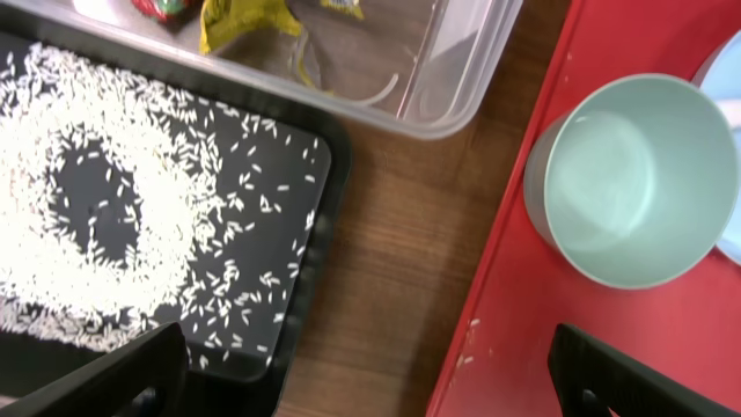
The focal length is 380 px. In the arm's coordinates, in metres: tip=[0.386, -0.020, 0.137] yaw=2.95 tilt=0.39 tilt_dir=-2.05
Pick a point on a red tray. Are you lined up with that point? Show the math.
Red tray: at (669, 323)
Where the gripper would land: (343, 243)
Offset right in the picture ≈ 0.240 m
Offset up in the picture ≈ -0.063 m
Picture right, in the arm's axes = (cos(yaw), sin(yaw)) = (cos(2.95), sin(2.95)) = (-0.982, 0.190)
Picture up, in the arm's axes = (-sin(yaw), cos(yaw)) = (-0.190, -0.982)
Move = offset right × picture right + offset up × picture up = 0.240 × (-0.982, 0.190) + (-0.063) × (-0.190, -0.982) = (-0.224, 0.107) m
Goal = tip + move = (0.386, -0.020) + (-0.224, 0.107) = (0.162, 0.087) m
Distance to move = √((-0.224)² + 0.107²) = 0.248 m
Lined up (within 0.02 m)? 0.248 ≥ 0.02, so no
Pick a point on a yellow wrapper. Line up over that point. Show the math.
Yellow wrapper: at (233, 17)
Where the gripper would land: (343, 243)
Offset right in the picture ≈ -0.054 m
Offset up in the picture ≈ 0.118 m
Picture right, in the arm's axes = (cos(yaw), sin(yaw)) = (cos(2.95), sin(2.95)) = (-0.982, 0.190)
Picture up, in the arm's axes = (-sin(yaw), cos(yaw)) = (-0.190, -0.982)
Move = offset right × picture right + offset up × picture up = -0.054 × (-0.982, 0.190) + 0.118 × (-0.190, -0.982) = (0.031, -0.126) m
Goal = tip + move = (0.386, -0.020) + (0.031, -0.126) = (0.417, -0.146) m
Distance to move = √(0.031² + (-0.126)²) = 0.130 m
Lined up already (within 0.02 m)? 0.130 ≥ 0.02, so no
